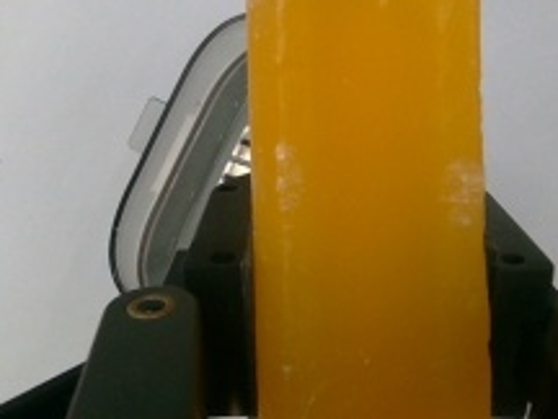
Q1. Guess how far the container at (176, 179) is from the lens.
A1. Roughly 8.4 in

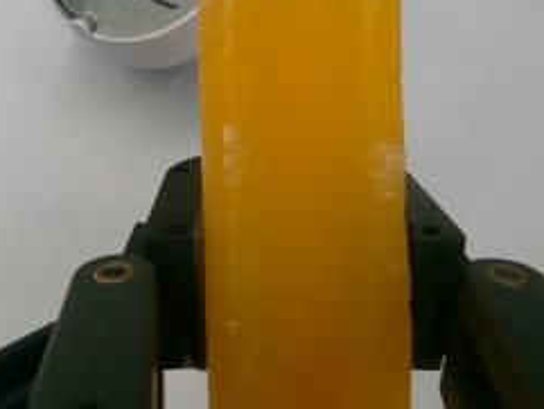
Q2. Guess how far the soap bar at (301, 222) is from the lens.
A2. Roughly 3.1 in

